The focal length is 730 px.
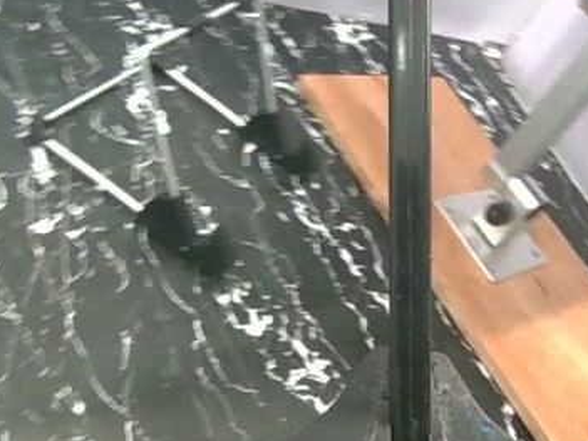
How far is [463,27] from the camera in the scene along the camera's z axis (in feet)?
3.260

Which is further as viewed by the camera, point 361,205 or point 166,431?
point 361,205

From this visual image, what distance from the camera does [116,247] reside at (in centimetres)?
51.8

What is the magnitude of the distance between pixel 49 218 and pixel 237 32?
320 millimetres

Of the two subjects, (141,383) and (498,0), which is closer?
(141,383)

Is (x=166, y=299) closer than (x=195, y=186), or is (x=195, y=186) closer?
(x=166, y=299)

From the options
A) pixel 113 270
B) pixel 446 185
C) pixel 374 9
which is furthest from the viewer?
pixel 374 9

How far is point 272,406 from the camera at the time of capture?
485mm

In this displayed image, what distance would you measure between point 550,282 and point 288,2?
42.0 cm

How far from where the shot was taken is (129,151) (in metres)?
0.583

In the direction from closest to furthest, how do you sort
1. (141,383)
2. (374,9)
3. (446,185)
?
(141,383) → (446,185) → (374,9)

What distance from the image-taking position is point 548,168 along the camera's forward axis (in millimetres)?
878

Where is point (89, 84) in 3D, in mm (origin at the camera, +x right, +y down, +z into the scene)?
(-155, -104, 611)

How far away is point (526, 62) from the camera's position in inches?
40.54

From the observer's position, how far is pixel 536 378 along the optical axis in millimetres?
601

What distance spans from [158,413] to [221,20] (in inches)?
17.12

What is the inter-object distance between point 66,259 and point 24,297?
4.0 centimetres

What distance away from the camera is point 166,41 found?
0.685 m

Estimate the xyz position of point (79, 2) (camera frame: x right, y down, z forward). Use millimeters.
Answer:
(-178, -184, 673)

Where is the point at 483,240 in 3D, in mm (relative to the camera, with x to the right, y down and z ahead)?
(184, 19, 686)

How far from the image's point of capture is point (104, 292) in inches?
19.32

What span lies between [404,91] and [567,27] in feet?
3.209

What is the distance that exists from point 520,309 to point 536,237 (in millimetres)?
121
